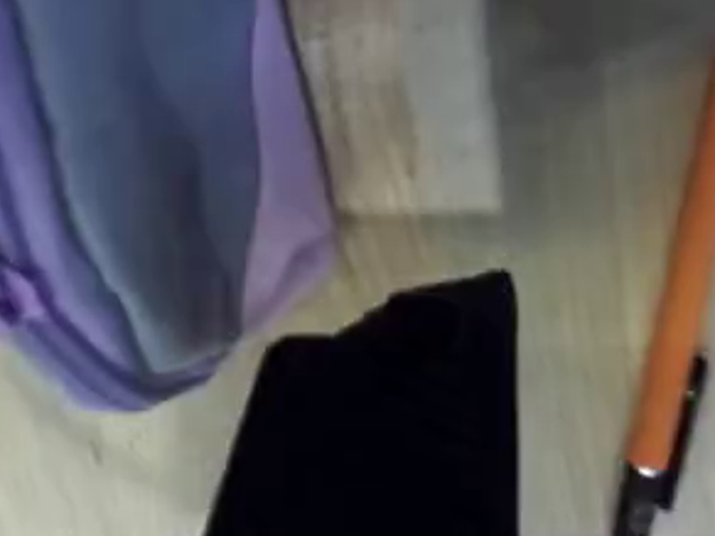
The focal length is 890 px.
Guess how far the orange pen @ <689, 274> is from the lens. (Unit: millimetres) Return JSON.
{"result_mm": 212}
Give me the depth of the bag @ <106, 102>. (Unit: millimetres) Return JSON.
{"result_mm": 137}
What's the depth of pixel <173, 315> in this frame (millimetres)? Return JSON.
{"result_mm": 158}
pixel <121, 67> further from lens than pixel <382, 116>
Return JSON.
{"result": false}
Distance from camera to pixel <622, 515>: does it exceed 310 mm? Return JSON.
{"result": false}
